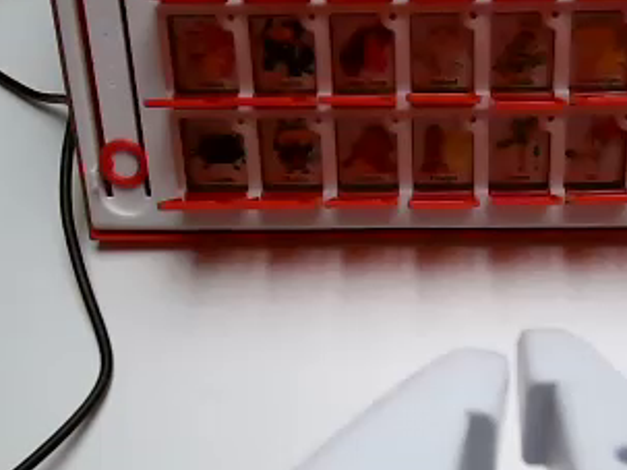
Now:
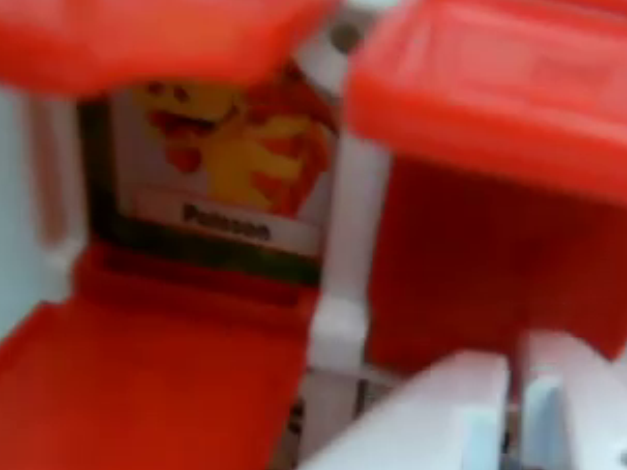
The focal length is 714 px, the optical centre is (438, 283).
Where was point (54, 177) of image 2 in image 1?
[168, 73]
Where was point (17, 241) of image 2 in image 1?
[160, 92]
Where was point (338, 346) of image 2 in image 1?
[247, 103]
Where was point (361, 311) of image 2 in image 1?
[252, 93]
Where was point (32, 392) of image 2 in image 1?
[173, 106]
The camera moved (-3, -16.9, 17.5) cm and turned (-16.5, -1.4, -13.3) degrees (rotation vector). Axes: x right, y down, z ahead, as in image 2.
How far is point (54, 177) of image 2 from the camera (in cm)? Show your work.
Same point in image 1: (168, 73)
Lens distortion: small
Without the rotation = (168, 73) rotated by (16.5, 1.4, 13.3) degrees = (237, -241)
Disparity in y = -241 - 177 = -418 px
Pixels from centre = -241 - 283 = -524 px
Depth = (focal length · move down - pixels from centre · move ahead) / disparity = (714 · (-16.9) - (-524) · 17.5) / (-418) = (-12066.6 - (-9170)) / (-418) = -2896.6 / (-418) = 6.9 cm
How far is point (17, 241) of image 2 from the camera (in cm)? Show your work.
Same point in image 1: (160, 92)
Lens distortion: small
Without the rotation = (160, 92) rotated by (16.5, 1.4, 13.3) degrees = (225, -219)
Disparity in y = -219 - 241 = -460 px
Pixels from centre = -219 - 283 = -502 px
Depth = (focal length · move down - pixels from centre · move ahead) / disparity = (714 · (-16.9) - (-502) · 17.5) / (-460) = (-12066.6 - (-8785)) / (-460) = -3281.6 / (-460) = 7.1 cm
